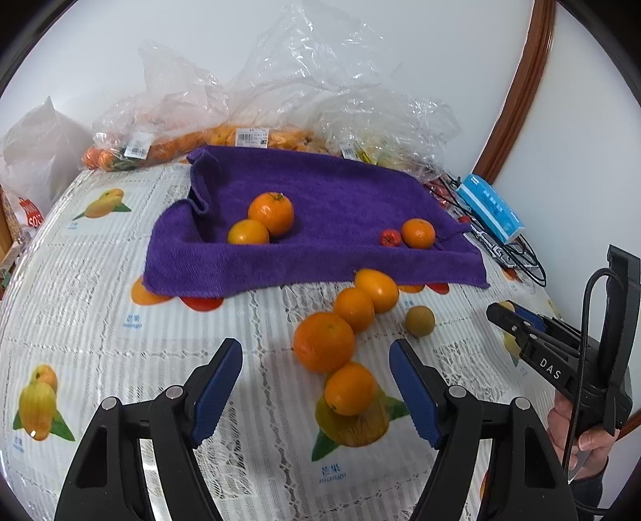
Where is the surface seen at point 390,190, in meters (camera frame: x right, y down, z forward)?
(0.122, -0.145, 0.376)

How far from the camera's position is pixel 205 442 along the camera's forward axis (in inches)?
4.33

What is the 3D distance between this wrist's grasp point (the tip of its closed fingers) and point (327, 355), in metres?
0.022

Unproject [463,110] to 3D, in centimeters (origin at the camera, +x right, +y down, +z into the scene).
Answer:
(38.8, -44.3, 45.0)

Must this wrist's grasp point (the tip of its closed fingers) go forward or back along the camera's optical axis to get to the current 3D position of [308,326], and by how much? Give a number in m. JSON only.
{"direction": "forward", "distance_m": 0.025}

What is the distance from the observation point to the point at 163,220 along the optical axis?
16.7cm

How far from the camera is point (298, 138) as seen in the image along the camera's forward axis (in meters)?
0.366

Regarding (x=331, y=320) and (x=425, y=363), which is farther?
(x=425, y=363)

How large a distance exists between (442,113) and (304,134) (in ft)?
0.748

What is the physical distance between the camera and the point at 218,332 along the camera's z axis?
163mm

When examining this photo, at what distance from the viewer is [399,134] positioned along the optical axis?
0.328 meters

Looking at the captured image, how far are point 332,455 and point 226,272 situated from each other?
142 millimetres

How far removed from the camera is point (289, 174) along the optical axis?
1.063 feet

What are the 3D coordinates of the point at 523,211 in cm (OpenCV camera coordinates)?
(57.5, -18.6, 48.4)

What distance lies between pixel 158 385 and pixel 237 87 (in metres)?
0.312

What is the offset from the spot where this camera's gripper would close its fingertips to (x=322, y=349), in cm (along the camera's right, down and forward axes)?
(0.4, 0.9, 1.7)

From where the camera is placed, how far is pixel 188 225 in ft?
0.565

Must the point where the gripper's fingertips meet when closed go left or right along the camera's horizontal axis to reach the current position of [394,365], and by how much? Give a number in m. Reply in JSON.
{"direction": "right", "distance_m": 0.036}

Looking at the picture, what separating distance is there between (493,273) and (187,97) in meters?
0.503

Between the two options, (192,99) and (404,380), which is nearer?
(404,380)

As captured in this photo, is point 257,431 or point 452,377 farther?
point 452,377

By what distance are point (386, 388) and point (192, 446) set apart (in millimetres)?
146

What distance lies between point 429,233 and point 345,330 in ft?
0.598

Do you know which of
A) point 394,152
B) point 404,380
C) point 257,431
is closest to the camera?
point 404,380

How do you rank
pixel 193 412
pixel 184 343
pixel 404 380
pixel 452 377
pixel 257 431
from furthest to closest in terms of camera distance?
pixel 452 377
pixel 184 343
pixel 257 431
pixel 404 380
pixel 193 412

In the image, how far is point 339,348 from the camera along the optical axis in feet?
0.489

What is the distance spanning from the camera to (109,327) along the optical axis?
0.133 metres
